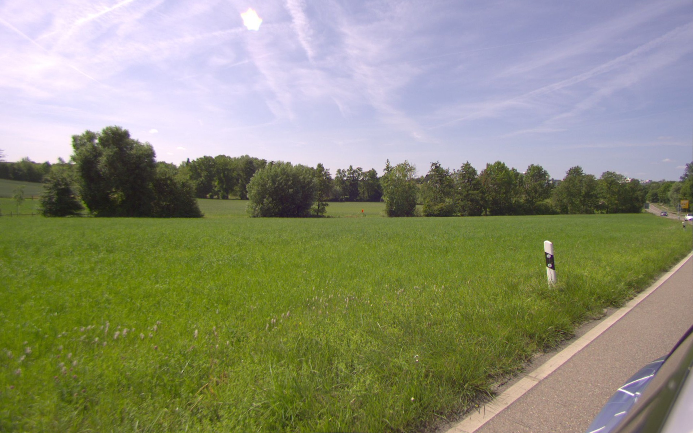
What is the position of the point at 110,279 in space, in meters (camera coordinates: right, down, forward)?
(-3.57, 1.00, 5.52)

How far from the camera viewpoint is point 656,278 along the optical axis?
26.2 ft

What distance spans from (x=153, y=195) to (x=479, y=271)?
59.5 m

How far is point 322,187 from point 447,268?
232 feet

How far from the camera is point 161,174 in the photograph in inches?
2338

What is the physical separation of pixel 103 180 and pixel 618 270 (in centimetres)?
6448

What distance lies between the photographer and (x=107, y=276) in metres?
6.09

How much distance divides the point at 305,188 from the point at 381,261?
64.9 metres

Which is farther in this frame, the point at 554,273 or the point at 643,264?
the point at 643,264

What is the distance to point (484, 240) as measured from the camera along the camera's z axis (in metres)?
14.8

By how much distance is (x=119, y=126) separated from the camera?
54256 millimetres

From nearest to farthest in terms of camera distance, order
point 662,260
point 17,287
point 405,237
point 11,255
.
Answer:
point 17,287
point 11,255
point 662,260
point 405,237

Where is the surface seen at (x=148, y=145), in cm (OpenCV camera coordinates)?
(-2980, -992, 5532)

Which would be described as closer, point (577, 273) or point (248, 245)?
point (577, 273)

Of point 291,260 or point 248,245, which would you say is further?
point 248,245

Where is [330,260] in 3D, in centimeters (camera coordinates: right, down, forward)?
(-27, 111, 859)

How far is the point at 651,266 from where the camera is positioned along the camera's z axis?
28.4 feet

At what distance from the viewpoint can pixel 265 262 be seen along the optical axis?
7.69m

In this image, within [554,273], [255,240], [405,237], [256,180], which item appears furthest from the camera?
[256,180]

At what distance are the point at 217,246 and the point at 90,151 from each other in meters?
53.7

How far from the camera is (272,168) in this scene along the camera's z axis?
71403 millimetres

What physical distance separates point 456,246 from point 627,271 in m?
5.02

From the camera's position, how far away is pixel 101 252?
31.5 feet
